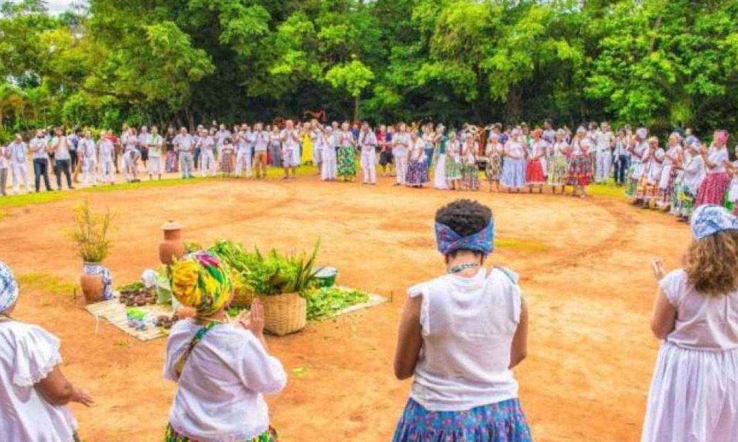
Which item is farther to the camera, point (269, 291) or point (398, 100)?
point (398, 100)

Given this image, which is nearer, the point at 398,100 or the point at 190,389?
the point at 190,389

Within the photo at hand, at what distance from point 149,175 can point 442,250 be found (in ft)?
68.8

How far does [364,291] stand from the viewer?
8.58 m

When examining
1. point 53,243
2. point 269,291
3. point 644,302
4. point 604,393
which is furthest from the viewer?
point 53,243

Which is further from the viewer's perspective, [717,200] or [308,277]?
[717,200]

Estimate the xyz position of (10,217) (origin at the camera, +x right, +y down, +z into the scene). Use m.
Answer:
(-7.57, -0.06, 14.46)

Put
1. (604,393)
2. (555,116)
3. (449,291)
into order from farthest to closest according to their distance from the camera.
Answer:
(555,116) > (604,393) > (449,291)

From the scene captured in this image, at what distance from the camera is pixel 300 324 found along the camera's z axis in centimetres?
715

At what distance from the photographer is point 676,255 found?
34.6ft

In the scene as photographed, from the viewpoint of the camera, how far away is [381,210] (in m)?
14.9

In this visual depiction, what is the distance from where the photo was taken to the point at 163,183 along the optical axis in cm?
2039

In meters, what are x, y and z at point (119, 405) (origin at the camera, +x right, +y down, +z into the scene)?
(-2.03, 1.50, 5.51)

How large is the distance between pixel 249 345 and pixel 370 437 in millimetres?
2347

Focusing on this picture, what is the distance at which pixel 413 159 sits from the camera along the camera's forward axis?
18864mm

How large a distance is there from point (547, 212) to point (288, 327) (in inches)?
347

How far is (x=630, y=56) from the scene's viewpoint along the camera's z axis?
75.2 feet

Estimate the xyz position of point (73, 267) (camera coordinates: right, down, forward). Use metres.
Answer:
(-4.38, 0.69, 10.11)

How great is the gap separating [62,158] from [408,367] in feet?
60.5

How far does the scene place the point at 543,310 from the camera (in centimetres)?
783

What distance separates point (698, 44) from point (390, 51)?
12215mm

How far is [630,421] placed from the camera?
5.14 m

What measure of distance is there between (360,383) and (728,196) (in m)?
8.99
